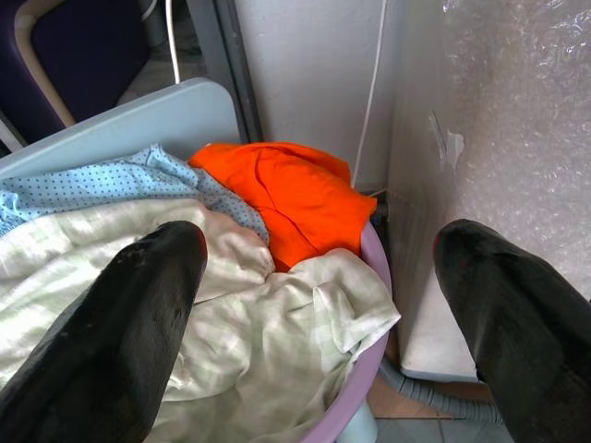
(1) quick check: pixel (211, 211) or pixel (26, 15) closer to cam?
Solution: pixel (211, 211)
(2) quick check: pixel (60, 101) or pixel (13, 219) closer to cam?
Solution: pixel (13, 219)
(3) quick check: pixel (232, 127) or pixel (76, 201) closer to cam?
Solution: pixel (76, 201)
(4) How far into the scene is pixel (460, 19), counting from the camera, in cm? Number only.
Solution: 31.0
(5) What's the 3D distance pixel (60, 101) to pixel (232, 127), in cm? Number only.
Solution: 104.8
